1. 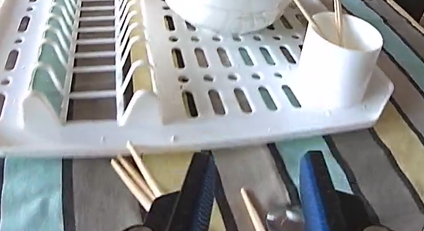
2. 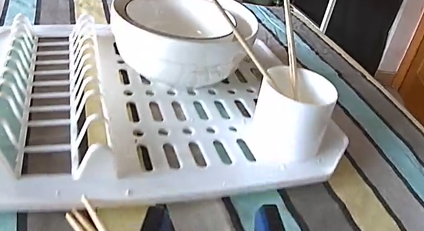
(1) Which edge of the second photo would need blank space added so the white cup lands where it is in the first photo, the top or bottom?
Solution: bottom
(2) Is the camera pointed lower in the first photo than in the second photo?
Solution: yes
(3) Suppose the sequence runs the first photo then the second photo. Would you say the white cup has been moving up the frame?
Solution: no
